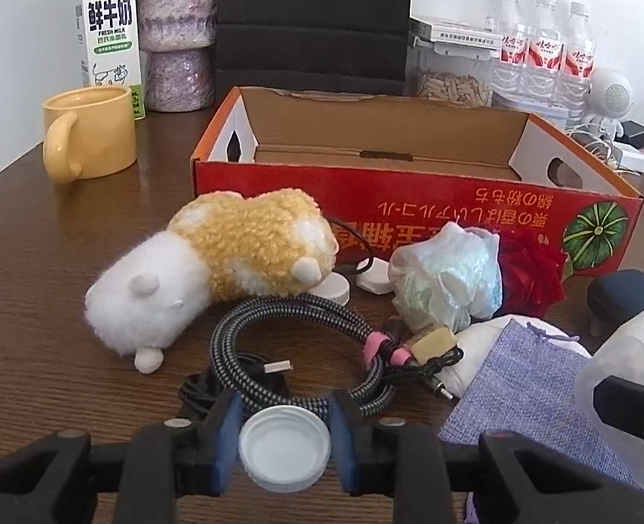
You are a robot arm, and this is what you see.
Along the optical axis, what's the offset from the spot at pixel (502, 282) to the spot at pixel (195, 72)? (Unit: cm)
37.1 cm, approximately.
So how far away from us is the spot at pixel (640, 292) in this picture? (Unit: cm)
Maybe 27.0 cm.
How much distance lies between the spot at pixel (526, 27) and the spot at pixel (462, 435), point to point? (Unit: cm)
Approximately 66.7 cm.
The spot at pixel (635, 266) is how far from the camera? (Unit: cm)
About 37.0 cm.
